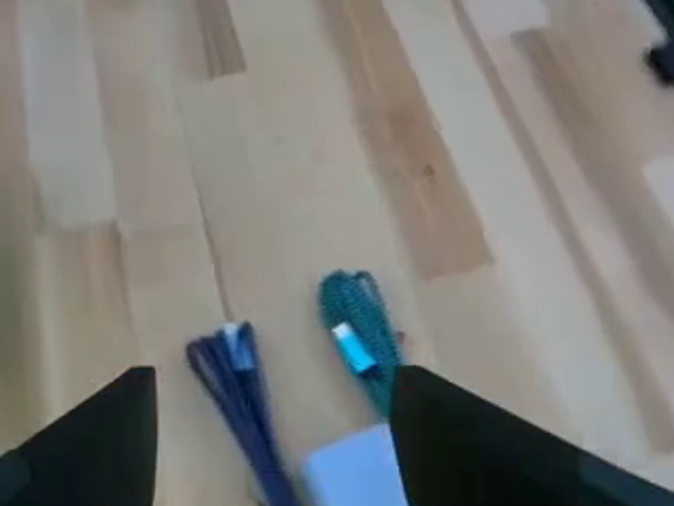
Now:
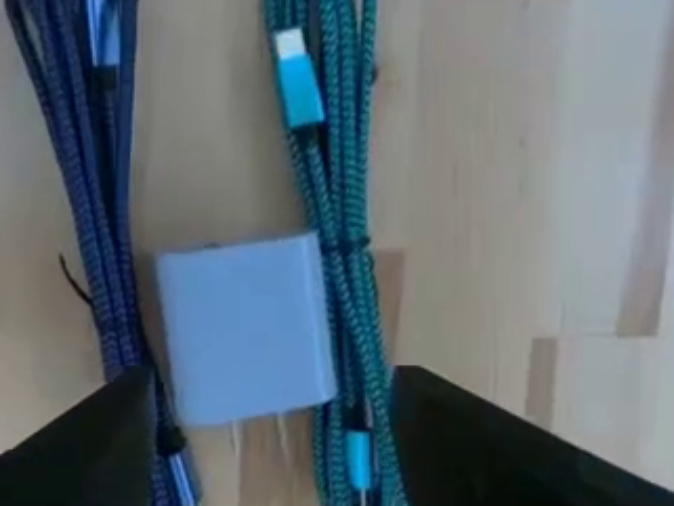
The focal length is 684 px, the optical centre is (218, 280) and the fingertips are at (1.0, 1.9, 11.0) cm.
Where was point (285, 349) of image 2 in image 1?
[385, 495]
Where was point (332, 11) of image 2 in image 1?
[357, 307]
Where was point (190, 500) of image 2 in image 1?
out of view
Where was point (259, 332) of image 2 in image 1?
[370, 486]
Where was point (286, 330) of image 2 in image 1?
[386, 481]
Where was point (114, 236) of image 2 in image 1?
[272, 458]
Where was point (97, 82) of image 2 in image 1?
[244, 379]
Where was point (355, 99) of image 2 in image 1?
[388, 347]
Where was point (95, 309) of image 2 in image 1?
out of view
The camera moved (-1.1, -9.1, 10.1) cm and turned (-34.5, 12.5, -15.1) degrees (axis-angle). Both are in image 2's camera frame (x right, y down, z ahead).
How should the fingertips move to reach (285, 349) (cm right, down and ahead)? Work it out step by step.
Same point in image 1: (385, 495)
Lens distortion: small
Without the rotation = (385, 495) rotated by (34.5, -12.5, 15.1) degrees = (224, 89)
Parallax in y = 89 − 349 = -260 px
Pixels from centre = 89 − 280 = -191 px
Depth = (focal length × move down − pixels from centre × move ahead) ÷ parallax = (684 × (-9.1) − (-191) × 10.1) ÷ (-260) = (-6224.4 − (-1929.1)) ÷ (-260) = -4295.3 ÷ (-260) = 16.5 cm
Right of the camera = (x − centre x) × depth ÷ focal length = (285 − 218) × 16.5 ÷ 684 = 1.6 cm
Down from the camera = (y − centre y) × depth ÷ focal length = (349 − 280) × 16.5 ÷ 684 = 1.7 cm
From the fingertips = (right, down, depth) − fingertips = (1.6, 1.7, 16.5) − (1.0, 1.9, 11.0) = (0.6, -0.2, 5.5) cm
Between the fingers? no
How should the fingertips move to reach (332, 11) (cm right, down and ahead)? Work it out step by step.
Same point in image 1: (357, 307)
Lens distortion: small
Without the rotation = (357, 307) rotated by (34.5, -12.5, 15.1) degrees = (261, -120)
Parallax in y = -120 − 11 = -131 px
Pixels from centre = -120 − 280 = -400 px
Depth = (focal length × move down − pixels from centre × move ahead) ÷ parallax = (684 × (-9.1) − (-400) × 10.1) ÷ (-131) = (-6224.4 − (-4040)) ÷ (-131) = -2184.4 ÷ (-131) = 16.7 cm
Right of the camera = (x − centre x) × depth ÷ focal length = (332 − 218) × 16.7 ÷ 684 = 2.8 cm
Down from the camera = (y − centre y) × depth ÷ focal length = (11 − 280) × 16.7 ÷ 684 = -6.6 cm
From the fingertips = (right, down, depth) − fingertips = (2.8, -6.6, 16.7) − (1.0, 1.9, 11.0) = (1.8, -8.5, 5.7) cm
Between the fingers? no
